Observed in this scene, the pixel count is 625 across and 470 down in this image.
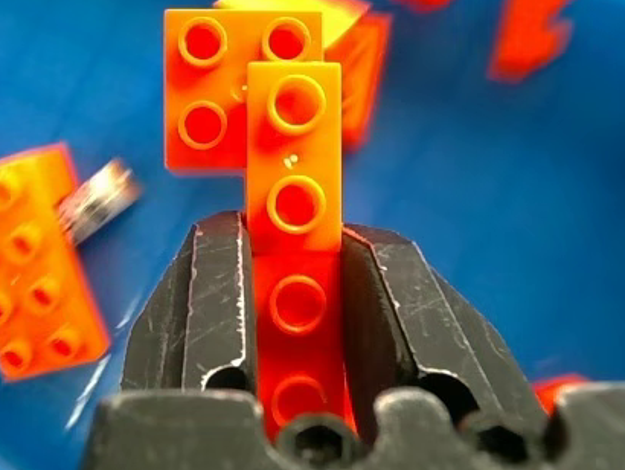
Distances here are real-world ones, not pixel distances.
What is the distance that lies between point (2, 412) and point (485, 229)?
0.483 feet

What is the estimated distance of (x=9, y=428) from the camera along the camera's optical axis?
0.550 feet

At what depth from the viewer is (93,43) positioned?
18.1 cm

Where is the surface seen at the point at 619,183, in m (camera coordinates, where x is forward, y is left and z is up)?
(0.164, -0.079, 0.013)

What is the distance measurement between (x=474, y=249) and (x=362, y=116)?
4.7 centimetres

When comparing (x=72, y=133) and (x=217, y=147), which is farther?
(x=72, y=133)

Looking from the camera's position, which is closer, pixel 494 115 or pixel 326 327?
pixel 326 327

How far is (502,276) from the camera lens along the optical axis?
0.538 ft

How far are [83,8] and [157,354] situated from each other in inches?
6.05

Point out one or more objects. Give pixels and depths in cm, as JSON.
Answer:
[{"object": "narrow orange brick", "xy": [296, 185], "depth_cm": 10.4}]

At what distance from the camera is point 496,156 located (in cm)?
16.7

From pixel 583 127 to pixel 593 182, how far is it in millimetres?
15

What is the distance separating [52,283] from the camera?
154 millimetres

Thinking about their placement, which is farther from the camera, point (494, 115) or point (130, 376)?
point (494, 115)

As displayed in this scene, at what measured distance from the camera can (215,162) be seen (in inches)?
4.41

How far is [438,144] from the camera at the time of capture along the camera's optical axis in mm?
168

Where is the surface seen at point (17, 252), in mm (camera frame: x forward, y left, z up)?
(154, 79, -5)

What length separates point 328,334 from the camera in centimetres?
10.3
